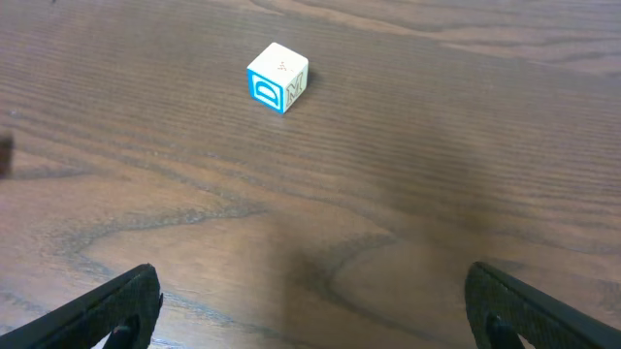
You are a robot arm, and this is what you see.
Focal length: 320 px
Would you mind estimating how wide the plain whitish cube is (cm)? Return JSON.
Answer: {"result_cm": 4.1}
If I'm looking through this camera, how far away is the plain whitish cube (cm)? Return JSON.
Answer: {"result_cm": 20.7}
